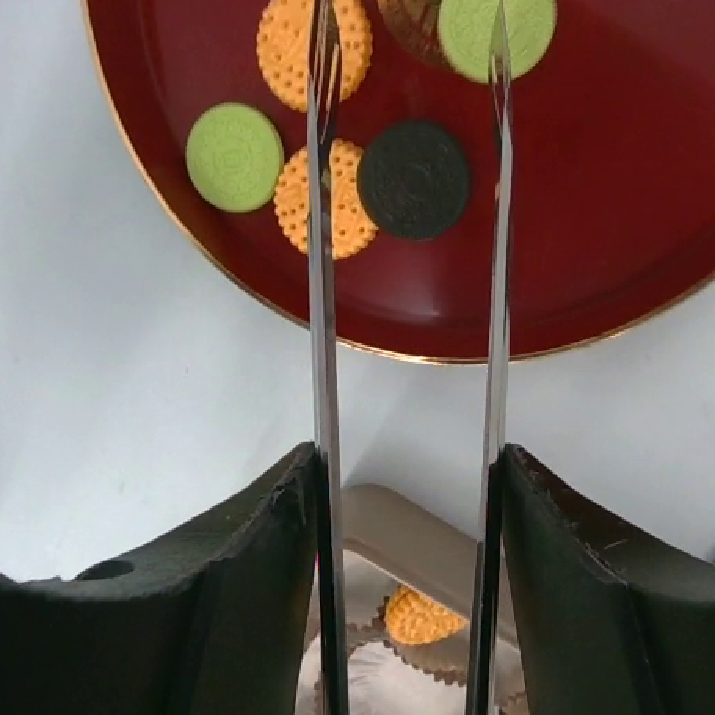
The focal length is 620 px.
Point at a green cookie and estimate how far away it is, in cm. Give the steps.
Position in the image: (235, 145)
Opposite edges: (216, 208), (250, 106)
Size in the image = sqrt((250 - 216)^2 + (208 - 106)^2) = 108 px
Actual size ≈ 4.4 cm
Distance from the camera = focal length * actual size / size in the image = 620 * 4.4 / 108 = 25.3 cm
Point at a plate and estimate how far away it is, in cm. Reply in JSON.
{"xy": [678, 121], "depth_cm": 23.7}
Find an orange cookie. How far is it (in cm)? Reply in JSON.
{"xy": [284, 30], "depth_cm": 24.2}
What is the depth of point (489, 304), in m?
0.262
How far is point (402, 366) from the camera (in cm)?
28.2
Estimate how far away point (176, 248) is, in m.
0.286
